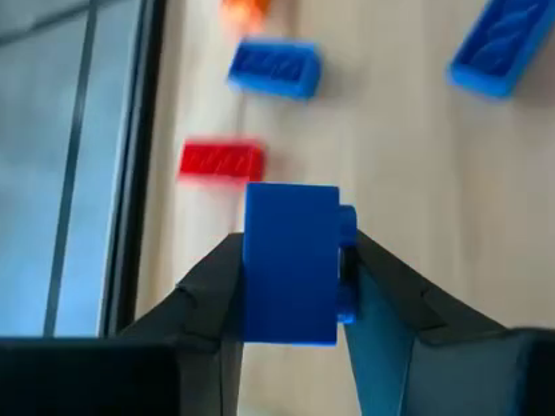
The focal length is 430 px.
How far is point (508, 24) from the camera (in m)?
0.230
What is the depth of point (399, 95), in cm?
27.5
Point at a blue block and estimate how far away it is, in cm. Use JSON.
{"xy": [506, 38], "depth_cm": 23.0}
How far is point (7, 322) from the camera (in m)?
1.897
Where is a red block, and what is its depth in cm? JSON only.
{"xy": [227, 162], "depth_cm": 31.5}
